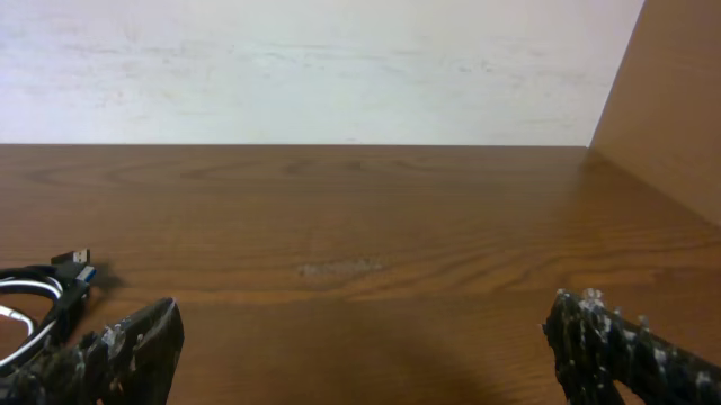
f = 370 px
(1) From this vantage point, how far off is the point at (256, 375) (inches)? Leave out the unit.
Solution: 10.2
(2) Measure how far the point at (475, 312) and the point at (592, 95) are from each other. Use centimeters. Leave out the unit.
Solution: 52.6
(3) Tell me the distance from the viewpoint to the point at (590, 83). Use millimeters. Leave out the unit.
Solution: 627
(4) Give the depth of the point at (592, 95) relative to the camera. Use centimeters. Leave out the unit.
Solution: 63.8
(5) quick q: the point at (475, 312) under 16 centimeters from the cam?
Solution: No
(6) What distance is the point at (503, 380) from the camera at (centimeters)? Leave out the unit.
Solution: 26.8
